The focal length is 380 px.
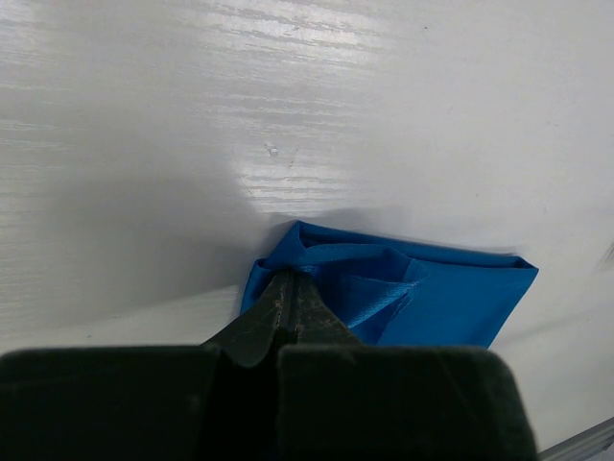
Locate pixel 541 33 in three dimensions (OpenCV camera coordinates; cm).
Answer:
(9.4, -8.2, 15.0)

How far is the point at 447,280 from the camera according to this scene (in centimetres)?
20.0

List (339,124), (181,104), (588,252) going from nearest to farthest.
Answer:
(181,104) → (339,124) → (588,252)

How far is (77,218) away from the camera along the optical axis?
11.2cm

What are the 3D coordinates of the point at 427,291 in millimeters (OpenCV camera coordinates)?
(62, 29, 199)

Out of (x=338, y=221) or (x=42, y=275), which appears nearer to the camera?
(x=42, y=275)

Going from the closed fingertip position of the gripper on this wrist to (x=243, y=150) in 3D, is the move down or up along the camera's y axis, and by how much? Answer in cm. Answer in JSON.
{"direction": "up", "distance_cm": 4.4}

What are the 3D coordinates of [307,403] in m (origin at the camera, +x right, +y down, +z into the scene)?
(0.000, 0.014, 0.031)

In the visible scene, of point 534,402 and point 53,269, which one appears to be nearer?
point 53,269

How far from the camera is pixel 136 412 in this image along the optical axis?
30 mm

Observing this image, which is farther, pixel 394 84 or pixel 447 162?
pixel 447 162

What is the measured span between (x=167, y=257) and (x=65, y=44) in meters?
0.068

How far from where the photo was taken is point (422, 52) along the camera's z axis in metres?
0.132

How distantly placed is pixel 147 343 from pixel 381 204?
109 millimetres

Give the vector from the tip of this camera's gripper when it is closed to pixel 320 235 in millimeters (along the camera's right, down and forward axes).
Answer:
(10, -16, 1)

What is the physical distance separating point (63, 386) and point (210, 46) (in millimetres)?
98

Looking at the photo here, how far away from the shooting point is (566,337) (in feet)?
1.070

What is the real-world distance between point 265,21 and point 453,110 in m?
0.084

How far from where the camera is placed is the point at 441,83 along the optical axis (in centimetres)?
14.2

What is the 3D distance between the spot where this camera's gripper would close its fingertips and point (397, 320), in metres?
0.080

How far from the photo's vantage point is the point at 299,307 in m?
0.100

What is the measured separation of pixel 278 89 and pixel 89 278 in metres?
0.087

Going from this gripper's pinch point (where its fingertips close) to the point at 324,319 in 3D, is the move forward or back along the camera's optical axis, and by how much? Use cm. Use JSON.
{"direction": "back", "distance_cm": 5.7}

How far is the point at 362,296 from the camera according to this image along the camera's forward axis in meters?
0.152

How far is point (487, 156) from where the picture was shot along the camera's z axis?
0.565 feet

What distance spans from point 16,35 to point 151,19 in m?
0.030

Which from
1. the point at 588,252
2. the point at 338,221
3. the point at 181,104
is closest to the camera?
the point at 181,104
